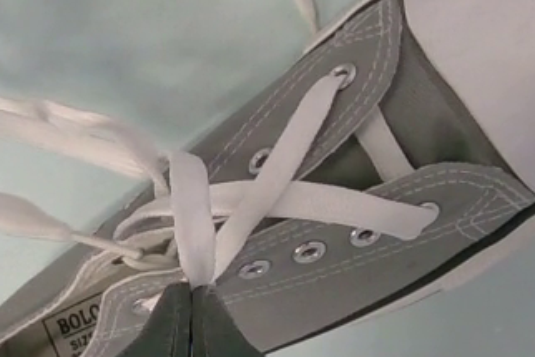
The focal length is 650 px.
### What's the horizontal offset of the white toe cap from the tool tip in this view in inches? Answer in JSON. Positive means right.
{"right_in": 3.5}

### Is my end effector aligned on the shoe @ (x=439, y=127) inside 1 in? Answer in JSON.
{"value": false}

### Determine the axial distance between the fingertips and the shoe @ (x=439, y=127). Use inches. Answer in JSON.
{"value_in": 2.1}

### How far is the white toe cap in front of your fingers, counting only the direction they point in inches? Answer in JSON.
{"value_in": 2.7}

